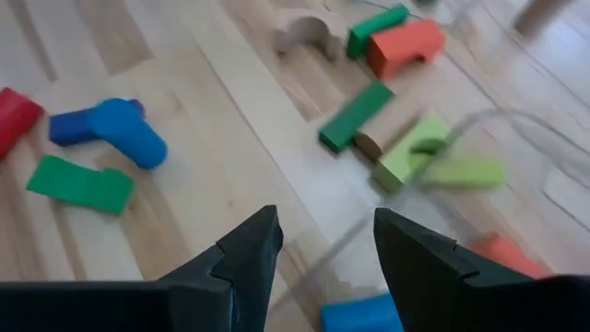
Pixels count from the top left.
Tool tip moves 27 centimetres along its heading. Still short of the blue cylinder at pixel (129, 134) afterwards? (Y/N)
N.
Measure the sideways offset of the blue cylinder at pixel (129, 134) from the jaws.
130 millimetres left.
